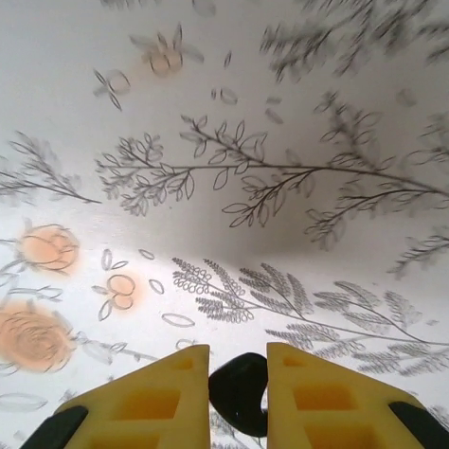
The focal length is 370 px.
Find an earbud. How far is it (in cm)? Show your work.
Location: (238, 395)
Edges: (237, 429), (238, 356)
Size in pixels = √((238 − 237)² + (429 − 356)²) = 73 px
Physical size ≈ 1.7 cm
Distance from the camera = focal length × physical size ÷ size in pixels = 370 × 1.7 ÷ 73 = 8.6 cm
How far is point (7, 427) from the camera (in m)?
0.15
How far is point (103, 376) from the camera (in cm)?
13.8
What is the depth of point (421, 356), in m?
0.13
